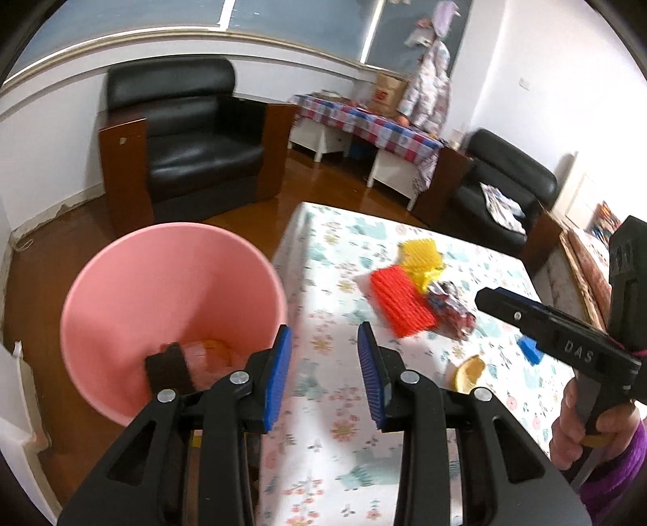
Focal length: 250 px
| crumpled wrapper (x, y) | [453, 307] |
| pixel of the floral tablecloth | [336, 404] |
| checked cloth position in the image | [364, 121] |
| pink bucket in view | 1 |
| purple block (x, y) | No purple block in view |
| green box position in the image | No green box visible |
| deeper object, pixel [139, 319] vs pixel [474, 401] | Pixel [139, 319] |
